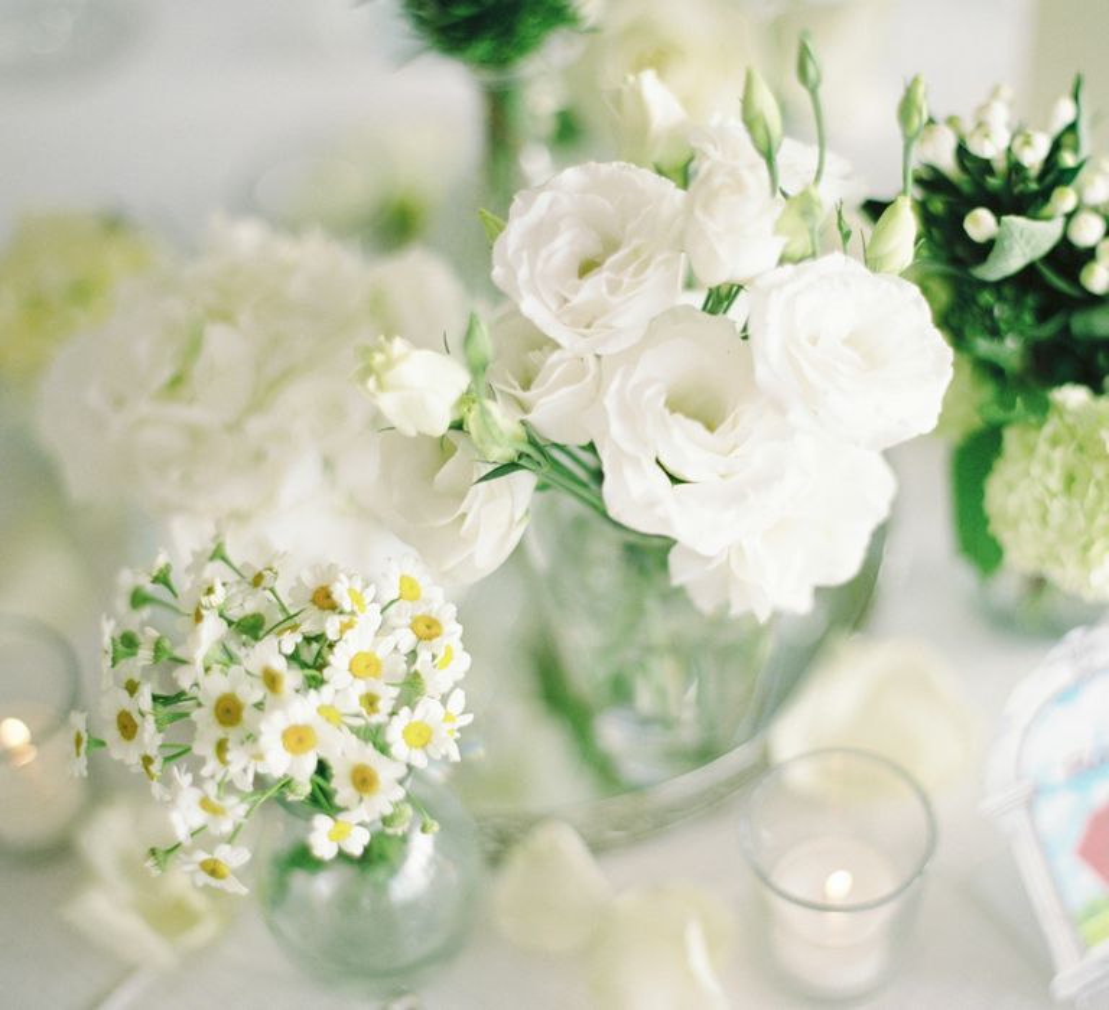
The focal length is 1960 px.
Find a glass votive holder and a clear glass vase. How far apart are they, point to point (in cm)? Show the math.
Glass votive holder: at (836, 867), depth ≈ 66.7 cm
Clear glass vase: at (638, 651), depth ≈ 68.9 cm
Difference across the image ≈ 9.8 cm
Depth difference = 68.9 - 66.7 = 2.2 cm
Total distance = √(difference across the image² + depth difference²) = √(9.8² + 2.2²) = 10.0 cm
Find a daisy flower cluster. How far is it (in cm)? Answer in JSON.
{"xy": [277, 701], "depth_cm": 52.5}
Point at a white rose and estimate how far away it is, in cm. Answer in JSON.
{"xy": [689, 433], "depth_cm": 52.2}
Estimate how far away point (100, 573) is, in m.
0.79
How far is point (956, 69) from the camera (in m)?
0.95
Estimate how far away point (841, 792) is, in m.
0.68
